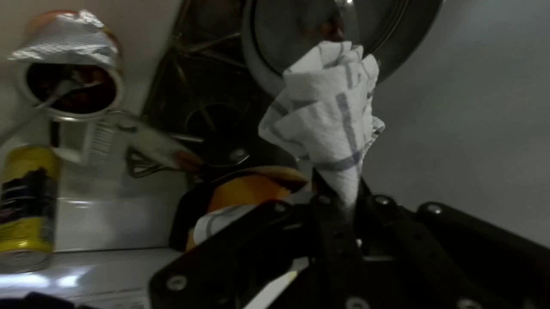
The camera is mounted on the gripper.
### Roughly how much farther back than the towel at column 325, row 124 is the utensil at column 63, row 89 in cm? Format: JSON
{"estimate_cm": 16.8}

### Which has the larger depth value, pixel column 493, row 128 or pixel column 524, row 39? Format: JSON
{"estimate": "pixel column 493, row 128"}

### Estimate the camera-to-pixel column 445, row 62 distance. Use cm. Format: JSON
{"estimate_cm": 46.6}

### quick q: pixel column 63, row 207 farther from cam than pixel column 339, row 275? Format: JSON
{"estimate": true}

